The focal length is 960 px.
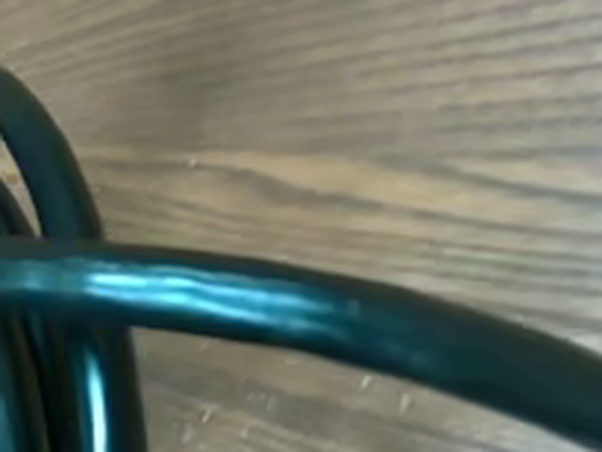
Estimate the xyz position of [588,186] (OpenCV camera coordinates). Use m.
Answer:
(0.068, -0.009, 0.263)

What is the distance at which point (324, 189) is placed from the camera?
1.000 ft

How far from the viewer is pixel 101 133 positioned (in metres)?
0.371

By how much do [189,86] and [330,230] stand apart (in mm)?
88

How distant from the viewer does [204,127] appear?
0.342 m

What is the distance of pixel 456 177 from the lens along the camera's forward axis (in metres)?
0.282

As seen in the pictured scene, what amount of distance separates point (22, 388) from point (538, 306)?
195mm

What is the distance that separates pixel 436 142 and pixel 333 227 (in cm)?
3.8

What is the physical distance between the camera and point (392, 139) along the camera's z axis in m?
0.297

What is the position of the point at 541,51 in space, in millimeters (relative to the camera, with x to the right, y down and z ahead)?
(61, -46, 282)

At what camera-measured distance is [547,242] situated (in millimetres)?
263

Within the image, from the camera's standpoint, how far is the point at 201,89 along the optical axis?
34.9 centimetres

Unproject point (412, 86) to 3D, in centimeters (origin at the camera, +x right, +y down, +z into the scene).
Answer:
(3.0, -4.0, 30.0)

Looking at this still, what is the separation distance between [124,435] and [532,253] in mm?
197

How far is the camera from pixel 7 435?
0.080m

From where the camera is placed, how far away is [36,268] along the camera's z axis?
74mm
